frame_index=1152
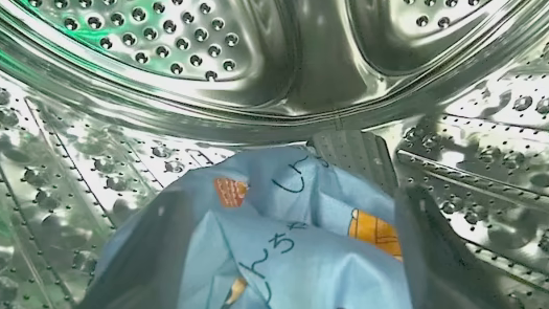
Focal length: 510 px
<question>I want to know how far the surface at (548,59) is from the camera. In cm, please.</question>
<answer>Maybe 30.9 centimetres.</answer>
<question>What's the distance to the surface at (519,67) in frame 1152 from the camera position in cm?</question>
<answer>Estimated at 32.2 centimetres.</answer>
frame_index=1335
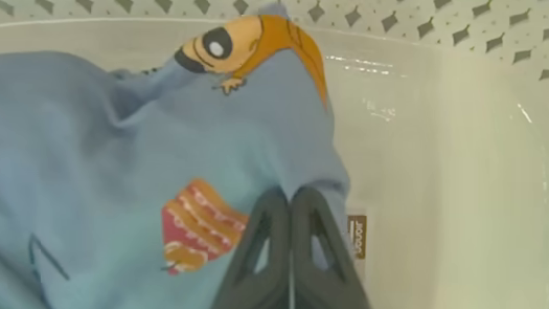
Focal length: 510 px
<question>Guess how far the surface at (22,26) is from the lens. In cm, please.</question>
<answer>Around 18.8 centimetres.</answer>
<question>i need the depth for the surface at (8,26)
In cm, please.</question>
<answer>18.6 centimetres.</answer>
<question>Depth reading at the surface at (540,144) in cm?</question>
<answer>It's roughly 18.2 centimetres from the lens.</answer>
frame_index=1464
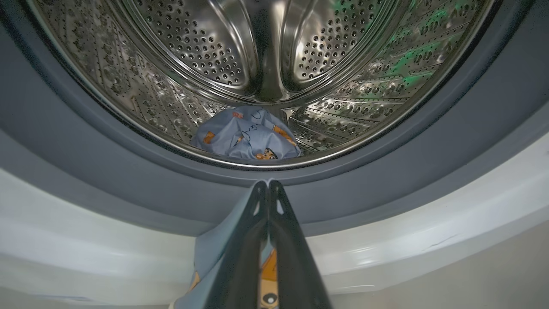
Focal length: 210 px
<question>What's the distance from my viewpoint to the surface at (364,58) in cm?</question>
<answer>Around 37.4 centimetres.</answer>
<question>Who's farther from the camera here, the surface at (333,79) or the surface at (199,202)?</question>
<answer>It would be the surface at (333,79).</answer>
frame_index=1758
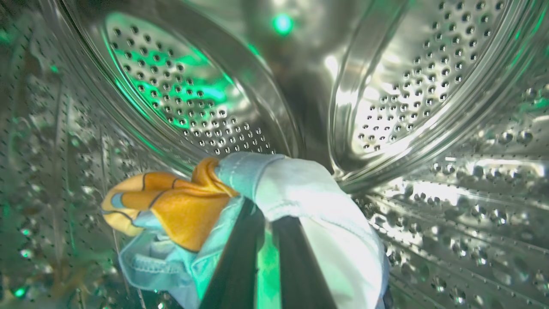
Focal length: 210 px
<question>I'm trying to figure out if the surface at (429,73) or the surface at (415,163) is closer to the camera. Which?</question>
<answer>I'd say the surface at (429,73).</answer>
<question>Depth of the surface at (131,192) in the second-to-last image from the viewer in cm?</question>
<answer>15.6 centimetres from the camera.</answer>
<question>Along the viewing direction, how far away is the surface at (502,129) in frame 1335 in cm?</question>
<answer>19.2 centimetres from the camera.</answer>
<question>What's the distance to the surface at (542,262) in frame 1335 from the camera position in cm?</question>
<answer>The surface at (542,262) in frame 1335 sits about 18.8 centimetres away.</answer>
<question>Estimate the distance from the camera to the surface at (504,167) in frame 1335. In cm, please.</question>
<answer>It's 19.3 centimetres away.</answer>
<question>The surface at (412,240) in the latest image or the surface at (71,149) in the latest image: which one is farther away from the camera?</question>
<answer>The farther one is the surface at (412,240) in the latest image.</answer>
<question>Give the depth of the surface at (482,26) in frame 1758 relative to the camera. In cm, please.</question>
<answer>The surface at (482,26) in frame 1758 sits about 20.1 centimetres away.</answer>
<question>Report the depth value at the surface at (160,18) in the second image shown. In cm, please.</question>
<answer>Depth: 19.0 centimetres.</answer>
